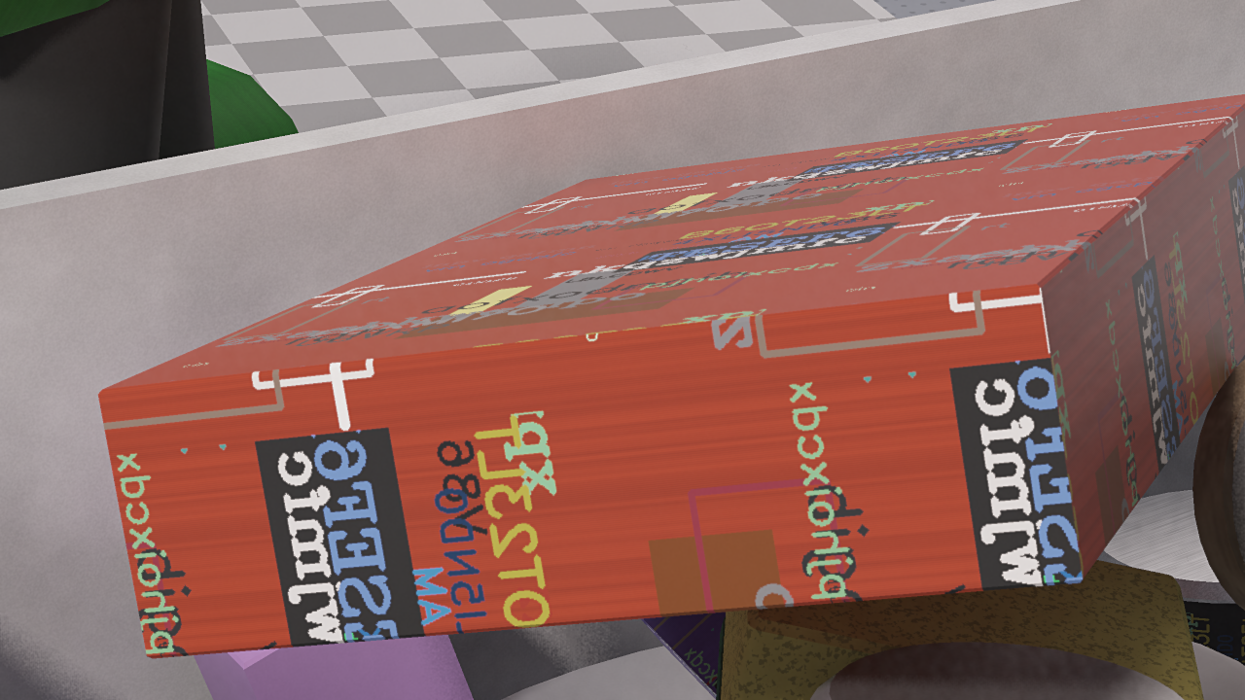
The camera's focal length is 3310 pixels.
[request] Relative to the camera, is the box seen at x=705, y=393 nearer than pixel x=165, y=313?
[reply] yep
[request] Report the depth value at pixel x=636, y=623. In inches, please. Digits only.
[reply] 40.9
[request] Can you tell how far pixel x=388, y=245 is from the camera, in inches? Digits only.
[reply] 36.8
[request] Straight-line distance, pixel x=290, y=129 to pixel x=165, y=313, in inches? Digits only.
[reply] 8.5
[request] depth of pixel x=1195, y=640
In inches, please. Digits only.
[reply] 38.6
